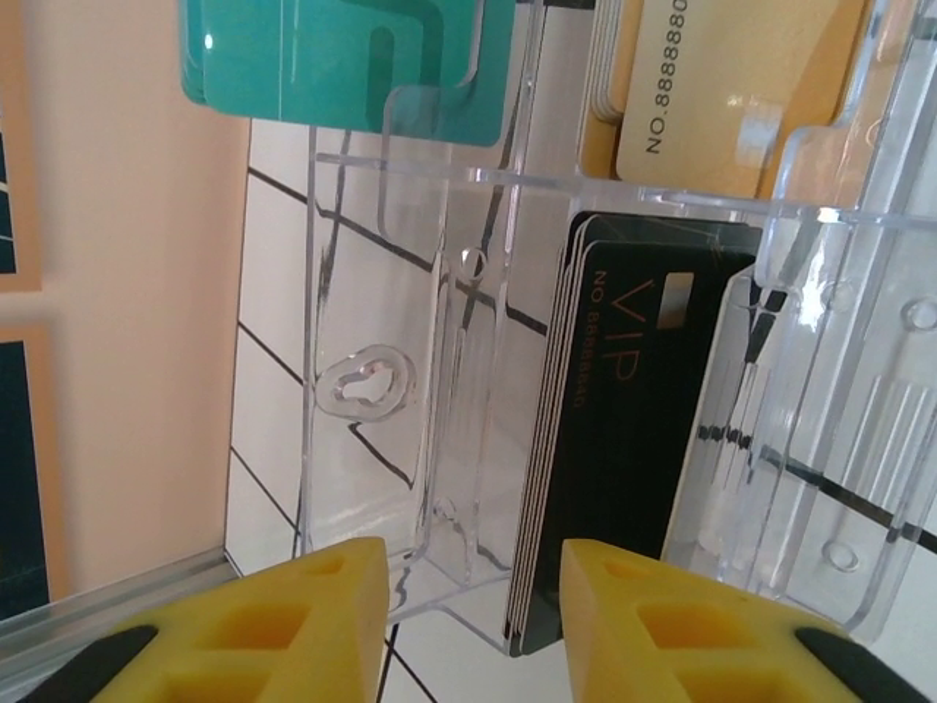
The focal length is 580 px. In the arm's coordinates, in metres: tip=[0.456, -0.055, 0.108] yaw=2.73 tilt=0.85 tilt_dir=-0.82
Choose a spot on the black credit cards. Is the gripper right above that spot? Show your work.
Black credit cards: pixel (630, 425)
Going straight down, the gripper lands at: (575, 516)
Offset right in the image ≈ 0.006 m
Offset up in the image ≈ 0.017 m
Image right, in the arm's axes = (cos(yaw), sin(yaw)) = (cos(2.73), sin(2.73)) = (-0.916, 0.400)
Image up, in the arm's axes = (-sin(yaw), cos(yaw)) = (-0.400, -0.916)
Move = offset right × image right + offset up × image up = 0.006 × (-0.916, 0.400) + 0.017 × (-0.400, -0.916) = (-0.012, -0.013) m
New position = tip + move = (0.456, -0.055) + (-0.012, -0.013) = (0.444, -0.068) m
Length of the move = √((-0.012)² + (-0.013)²) = 0.018 m
Lined up (within 0.02 m)? 0.018 < 0.02, so yes
